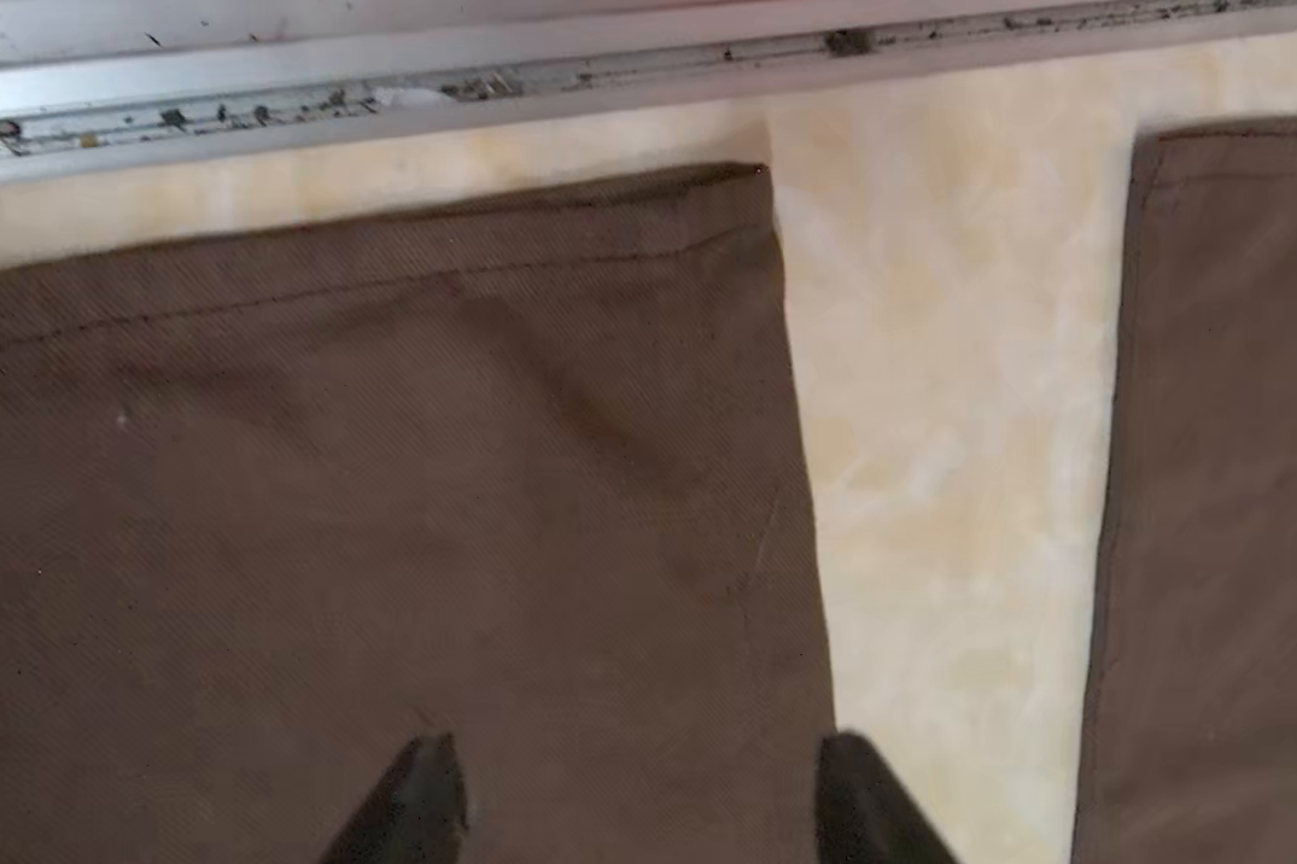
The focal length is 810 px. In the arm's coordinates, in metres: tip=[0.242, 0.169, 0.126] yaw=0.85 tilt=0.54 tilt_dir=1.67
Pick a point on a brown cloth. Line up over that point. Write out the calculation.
Brown cloth: at (204, 514)
Going straight down, the gripper lands at: (454, 503)
Error right in the image ≈ -0.055 m
Error up in the image ≈ 0.004 m
Image right, in the arm's axes = (cos(yaw), sin(yaw)) = (cos(0.85), sin(0.85)) = (0.660, 0.751)
Image up, in the arm's axes = (-sin(yaw), cos(yaw)) = (-0.751, 0.660)
Move = error right × image right + error up × image up = -0.055 × (0.660, 0.751) + 0.004 × (-0.751, 0.660) = (-0.039, -0.039) m
Goal = tip + move = (0.242, 0.169) + (-0.039, -0.039) = (0.203, 0.130) m
Distance to move = √((-0.039)² + (-0.039)²) = 0.055 m
Already lined up (within 0.02 m)? 0.055 ≥ 0.02, so no
